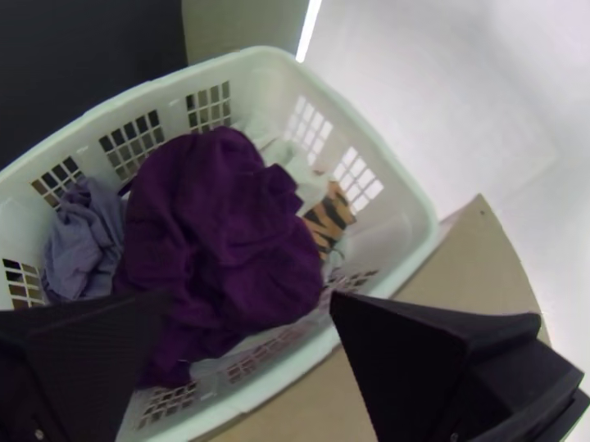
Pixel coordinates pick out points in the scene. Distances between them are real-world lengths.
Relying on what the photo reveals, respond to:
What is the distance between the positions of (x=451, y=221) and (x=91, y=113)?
515 millimetres

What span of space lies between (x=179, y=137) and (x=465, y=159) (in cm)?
43.7

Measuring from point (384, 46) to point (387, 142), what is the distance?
186mm

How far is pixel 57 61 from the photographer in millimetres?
527

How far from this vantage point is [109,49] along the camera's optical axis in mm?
644

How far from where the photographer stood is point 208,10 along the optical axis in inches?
24.78

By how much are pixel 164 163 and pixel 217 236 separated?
0.423 feet

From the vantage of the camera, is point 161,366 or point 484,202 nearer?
point 161,366

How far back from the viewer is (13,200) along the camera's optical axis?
25.0cm

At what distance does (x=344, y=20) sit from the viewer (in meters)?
0.405

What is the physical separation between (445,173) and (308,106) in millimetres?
264

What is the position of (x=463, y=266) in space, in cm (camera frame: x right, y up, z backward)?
(22.5, -5.7, -32.3)

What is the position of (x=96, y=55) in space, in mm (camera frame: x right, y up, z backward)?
(-607, 550, -623)

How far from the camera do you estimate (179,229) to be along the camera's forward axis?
0.889 ft

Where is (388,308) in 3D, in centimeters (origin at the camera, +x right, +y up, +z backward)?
(2.7, -2.5, -7.5)

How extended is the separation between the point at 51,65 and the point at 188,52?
0.518 meters

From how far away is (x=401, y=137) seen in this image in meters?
0.483

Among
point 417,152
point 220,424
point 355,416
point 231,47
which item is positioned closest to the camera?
point 220,424

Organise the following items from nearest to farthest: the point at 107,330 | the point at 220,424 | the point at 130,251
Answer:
the point at 107,330, the point at 220,424, the point at 130,251

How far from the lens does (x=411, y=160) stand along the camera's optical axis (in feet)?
1.618

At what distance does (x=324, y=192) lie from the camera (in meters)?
0.407

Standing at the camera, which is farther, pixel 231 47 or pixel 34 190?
pixel 231 47

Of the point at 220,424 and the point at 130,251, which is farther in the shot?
the point at 130,251
